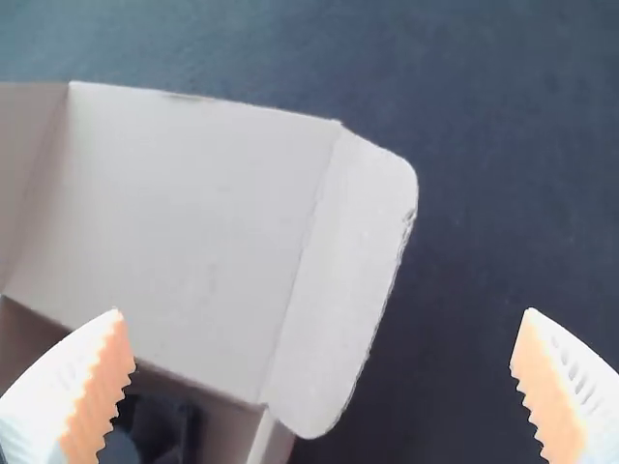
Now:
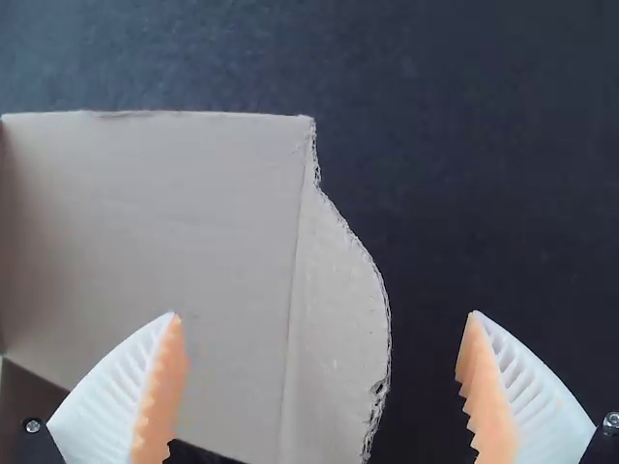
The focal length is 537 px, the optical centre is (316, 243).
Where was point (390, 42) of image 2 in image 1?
[371, 92]
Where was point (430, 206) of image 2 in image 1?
hidden
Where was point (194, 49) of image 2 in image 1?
[201, 72]
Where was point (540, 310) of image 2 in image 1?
[477, 319]
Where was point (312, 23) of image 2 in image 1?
[307, 67]
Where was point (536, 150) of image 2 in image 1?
[484, 192]
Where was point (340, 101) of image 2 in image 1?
hidden
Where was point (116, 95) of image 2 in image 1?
hidden
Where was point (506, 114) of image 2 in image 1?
[462, 161]
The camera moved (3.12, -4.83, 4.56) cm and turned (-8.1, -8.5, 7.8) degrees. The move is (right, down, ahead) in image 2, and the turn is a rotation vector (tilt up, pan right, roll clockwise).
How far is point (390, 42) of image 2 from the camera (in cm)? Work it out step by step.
In image 1: (371, 92)
Lens distortion: too large to triangulate
Depth by eye ≈ 31.9 cm
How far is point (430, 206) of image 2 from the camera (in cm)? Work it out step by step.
In image 1: hidden, so can't triangulate
Depth by eye ≈ 28.5 cm
